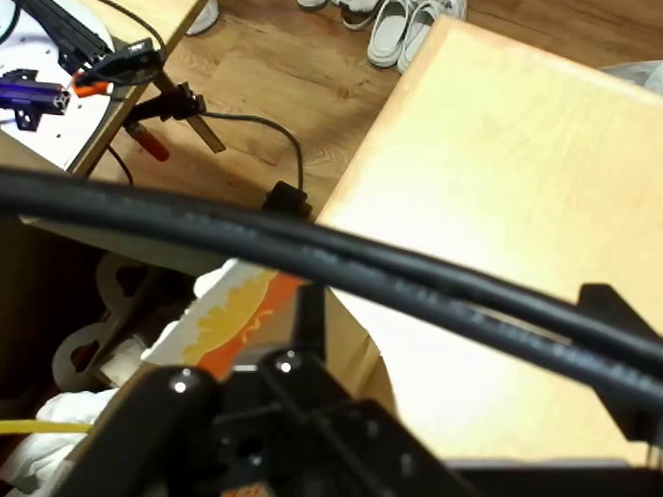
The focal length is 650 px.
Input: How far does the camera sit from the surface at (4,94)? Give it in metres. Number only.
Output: 0.715
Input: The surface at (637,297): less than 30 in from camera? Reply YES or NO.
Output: YES
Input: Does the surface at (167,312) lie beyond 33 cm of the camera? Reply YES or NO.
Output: YES
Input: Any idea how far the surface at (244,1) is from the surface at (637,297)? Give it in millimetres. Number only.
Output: 1465
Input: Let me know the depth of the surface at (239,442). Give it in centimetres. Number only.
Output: 11.4
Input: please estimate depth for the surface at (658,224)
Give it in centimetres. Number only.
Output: 60.0
